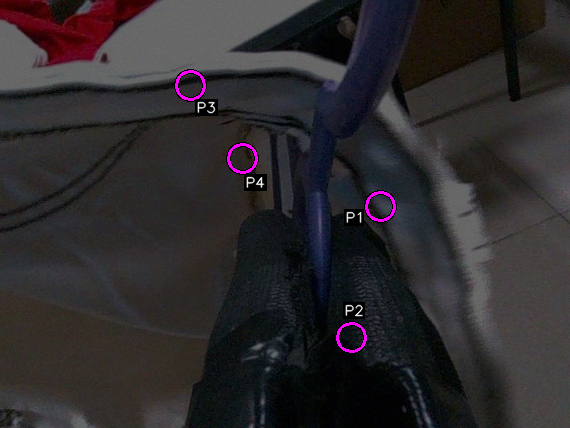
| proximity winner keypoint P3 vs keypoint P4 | keypoint P3 |
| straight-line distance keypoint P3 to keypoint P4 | 1.9in |
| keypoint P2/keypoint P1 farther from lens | keypoint P1 |
